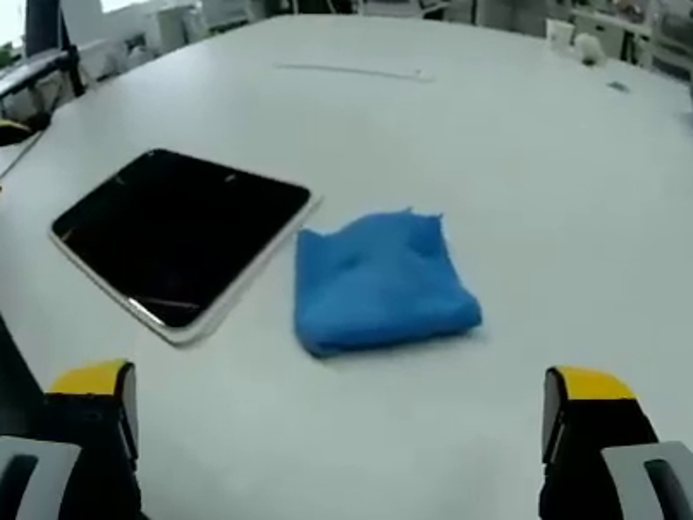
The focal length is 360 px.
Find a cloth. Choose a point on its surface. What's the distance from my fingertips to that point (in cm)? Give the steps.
Where the fingertips would meet: pixel (355, 356), depth ~ 12.8 cm
Cloth: pixel (380, 281), depth ~ 19.5 cm
Ahead = object depth - fingertip depth = 19.5 - 12.8 = 6.7 cm
Right of the fingertips ~ 1.9 cm
Down from the fingertips ~ -1.5 cm
Distance = sqrt(ahead**2 + right**2 + down**2) = sqrt(6.7**2 + 1.9**2 + (-1.5)**2) = 7.1 cm
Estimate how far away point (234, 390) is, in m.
0.168
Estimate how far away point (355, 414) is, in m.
0.155
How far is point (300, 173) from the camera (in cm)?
32.6
